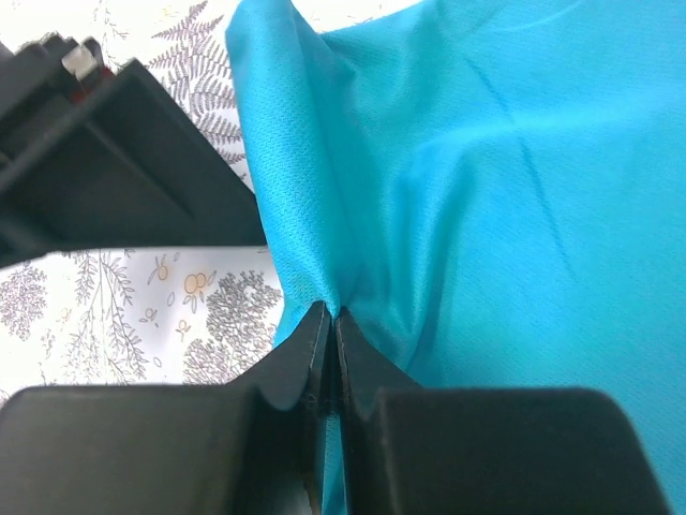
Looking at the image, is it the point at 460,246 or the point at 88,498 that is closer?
the point at 88,498

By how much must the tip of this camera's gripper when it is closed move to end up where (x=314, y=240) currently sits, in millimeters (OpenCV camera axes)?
(-5, -25, -9)

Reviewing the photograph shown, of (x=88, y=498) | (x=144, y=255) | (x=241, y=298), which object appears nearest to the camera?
(x=88, y=498)

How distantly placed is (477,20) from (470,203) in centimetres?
7.9

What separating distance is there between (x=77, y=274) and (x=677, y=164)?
0.335 metres

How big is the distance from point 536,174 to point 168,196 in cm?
13.9

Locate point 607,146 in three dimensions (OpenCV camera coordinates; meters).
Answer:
(0.102, -0.043, 0.155)

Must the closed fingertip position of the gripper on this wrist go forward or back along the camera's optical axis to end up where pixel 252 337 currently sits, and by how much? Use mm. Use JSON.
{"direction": "forward", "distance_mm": 74}

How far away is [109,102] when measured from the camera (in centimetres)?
13.1

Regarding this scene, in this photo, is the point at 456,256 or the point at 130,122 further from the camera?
the point at 456,256

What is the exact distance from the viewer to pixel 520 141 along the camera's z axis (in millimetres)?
164

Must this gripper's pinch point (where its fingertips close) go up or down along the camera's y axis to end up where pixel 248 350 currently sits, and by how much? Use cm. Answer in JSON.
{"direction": "down", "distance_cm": 2.9}

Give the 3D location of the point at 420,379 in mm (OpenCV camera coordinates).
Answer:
(34, 47, 167)

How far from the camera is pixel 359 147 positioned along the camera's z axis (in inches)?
7.02

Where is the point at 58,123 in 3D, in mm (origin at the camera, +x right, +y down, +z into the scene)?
(-85, -42, 128)

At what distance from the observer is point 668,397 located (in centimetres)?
14.3

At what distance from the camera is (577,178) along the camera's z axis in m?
0.158

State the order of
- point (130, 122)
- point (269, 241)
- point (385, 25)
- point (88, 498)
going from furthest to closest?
point (385, 25), point (269, 241), point (130, 122), point (88, 498)

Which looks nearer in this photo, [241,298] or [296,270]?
[296,270]

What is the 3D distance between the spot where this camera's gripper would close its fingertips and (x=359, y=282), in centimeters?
1.7

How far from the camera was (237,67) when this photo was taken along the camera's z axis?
159 millimetres

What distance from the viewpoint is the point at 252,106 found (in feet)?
0.504

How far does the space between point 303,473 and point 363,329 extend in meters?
0.100

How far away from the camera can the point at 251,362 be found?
0.728 ft

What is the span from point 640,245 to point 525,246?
3.8 centimetres

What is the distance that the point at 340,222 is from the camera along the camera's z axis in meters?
0.149

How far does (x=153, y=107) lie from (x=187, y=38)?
0.159m
